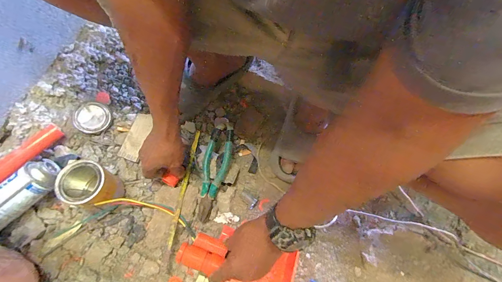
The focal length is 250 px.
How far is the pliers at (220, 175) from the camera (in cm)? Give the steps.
Edges: (233, 128), (199, 221)
Real size across the line of sight: about 21.5 cm
Size in the image = sqrt((233 - 199)^2 + (221 - 128)^2) = 99 px
Distance from the camera = focal length * real size / size in the image = 250 * 21.5 / 99 = 54.3 cm
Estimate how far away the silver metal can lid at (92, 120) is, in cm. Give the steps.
Edges: (71, 118), (112, 118)
Real size across the line of sight: about 9.3 cm
Size in the image = 112 - 71 = 41 px
Distance from the camera = focal length * real size / size in the image = 250 * 9.3 / 41 = 56.7 cm
